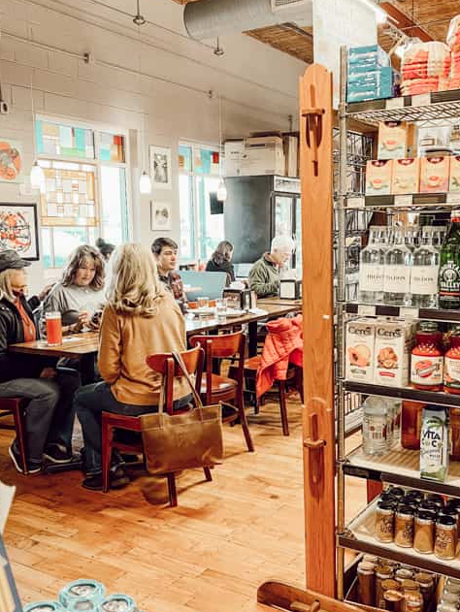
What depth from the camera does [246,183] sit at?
9.42 metres

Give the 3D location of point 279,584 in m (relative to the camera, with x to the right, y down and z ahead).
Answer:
(0.21, 1.15, 2.75)

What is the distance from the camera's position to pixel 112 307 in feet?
12.3

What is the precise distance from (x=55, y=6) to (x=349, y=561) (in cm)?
592

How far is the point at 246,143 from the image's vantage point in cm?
937

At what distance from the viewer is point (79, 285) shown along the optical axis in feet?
16.8

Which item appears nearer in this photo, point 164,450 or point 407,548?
point 407,548

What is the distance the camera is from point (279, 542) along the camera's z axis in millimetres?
3331

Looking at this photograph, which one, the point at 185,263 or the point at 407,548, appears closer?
the point at 407,548

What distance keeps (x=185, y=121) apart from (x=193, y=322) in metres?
4.32

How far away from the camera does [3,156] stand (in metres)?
6.35

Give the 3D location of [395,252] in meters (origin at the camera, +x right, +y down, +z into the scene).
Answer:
(0.61, -0.20, 2.49)

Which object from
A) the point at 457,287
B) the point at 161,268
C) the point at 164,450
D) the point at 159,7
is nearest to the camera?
the point at 457,287

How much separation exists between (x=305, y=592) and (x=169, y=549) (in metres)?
0.83

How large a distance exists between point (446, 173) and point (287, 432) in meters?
3.11

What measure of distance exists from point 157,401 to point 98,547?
90 cm

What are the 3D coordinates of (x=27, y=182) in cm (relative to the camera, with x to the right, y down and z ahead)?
(-195, -118, 659)

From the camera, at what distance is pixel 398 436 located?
283 cm

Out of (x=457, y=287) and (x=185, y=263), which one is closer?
(x=457, y=287)

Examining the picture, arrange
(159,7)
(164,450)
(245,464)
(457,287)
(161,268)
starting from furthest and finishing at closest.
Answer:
(159,7) → (161,268) → (245,464) → (164,450) → (457,287)

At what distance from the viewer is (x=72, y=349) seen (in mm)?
4082

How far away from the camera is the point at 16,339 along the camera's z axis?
4.35 m

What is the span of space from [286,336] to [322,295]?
2.42 metres
